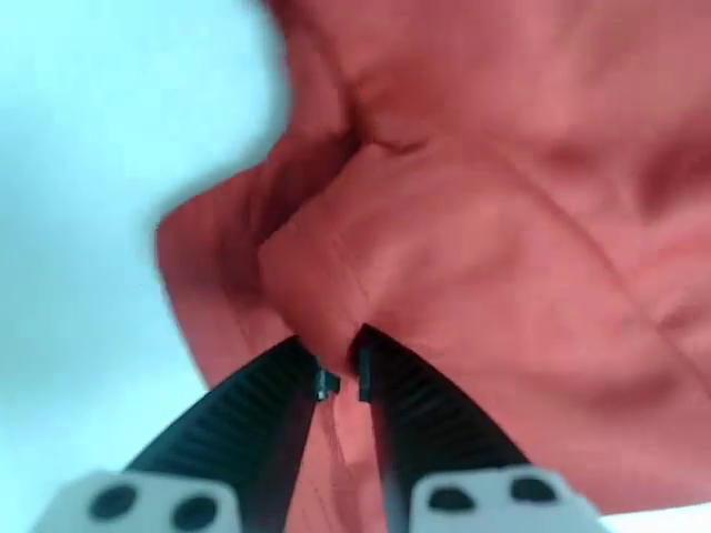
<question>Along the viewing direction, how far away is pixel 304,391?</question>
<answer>Approximately 4.4 in.</answer>
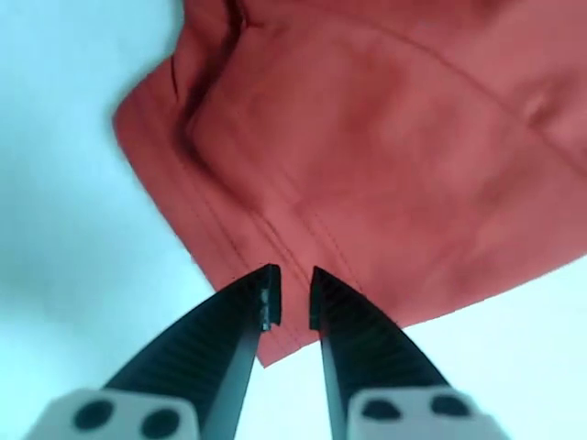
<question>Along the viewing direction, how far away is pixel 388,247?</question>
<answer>Approximately 6.1 in.</answer>
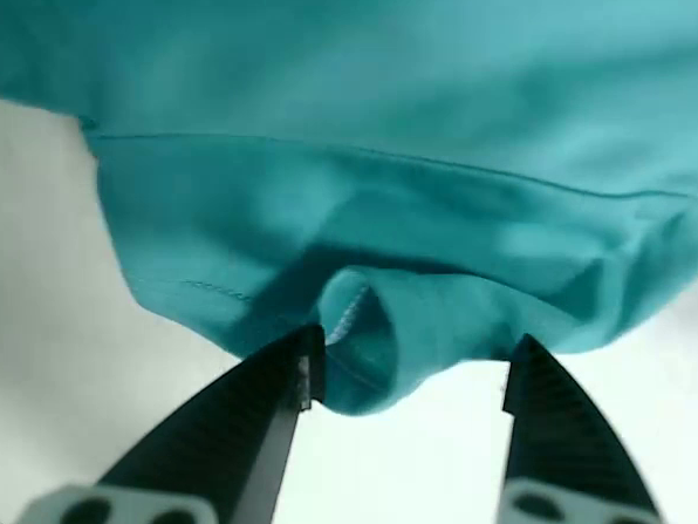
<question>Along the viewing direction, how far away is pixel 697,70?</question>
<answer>Approximately 4.0 in.</answer>
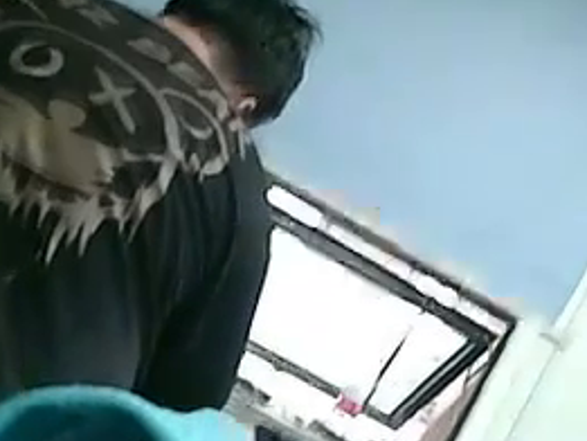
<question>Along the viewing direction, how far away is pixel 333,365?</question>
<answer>Approximately 94.3 in.</answer>
